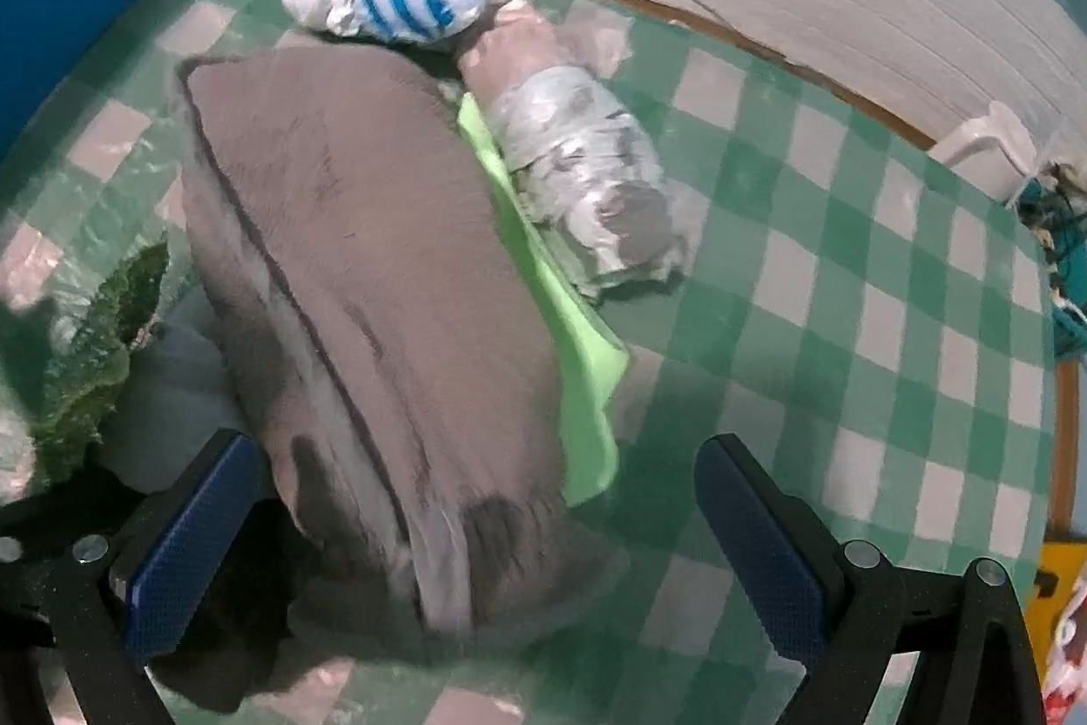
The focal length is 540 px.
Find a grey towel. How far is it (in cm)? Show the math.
Pixel: (388, 342)
Endpoints: (236, 384), (534, 304)
Apparent span = sqrt((534 - 236)**2 + (384 - 304)**2) = 309 px
Actual span ~ 8.4 cm
Distance = focal length * actual span / apparent span = 540 * 8.4 / 309 = 14.7 cm
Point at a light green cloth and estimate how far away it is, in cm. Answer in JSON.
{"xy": [590, 355], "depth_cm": 18.6}
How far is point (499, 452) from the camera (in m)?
0.127
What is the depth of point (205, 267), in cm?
13.9
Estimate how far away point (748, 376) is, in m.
0.187
